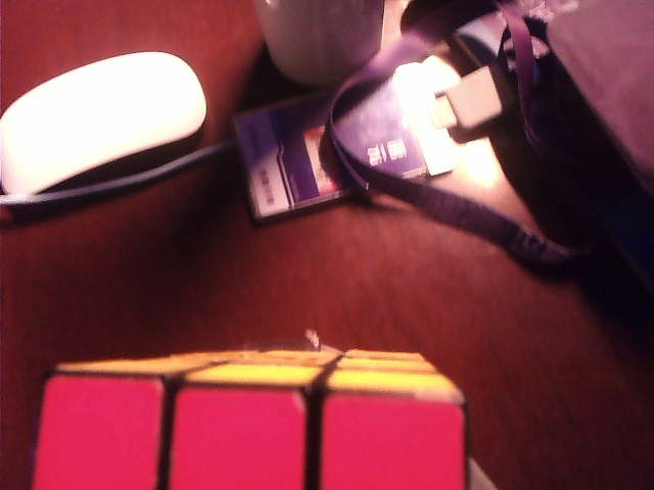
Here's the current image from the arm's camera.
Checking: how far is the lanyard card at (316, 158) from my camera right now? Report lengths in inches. 9.4 in.
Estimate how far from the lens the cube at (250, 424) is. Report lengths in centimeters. 6.0 cm.
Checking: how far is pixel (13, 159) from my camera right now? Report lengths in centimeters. 24.2 cm.
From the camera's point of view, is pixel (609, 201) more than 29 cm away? No.
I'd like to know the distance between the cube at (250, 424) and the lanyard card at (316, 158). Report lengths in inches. 7.5 in.
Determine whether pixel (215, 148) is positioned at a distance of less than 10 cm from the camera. No.
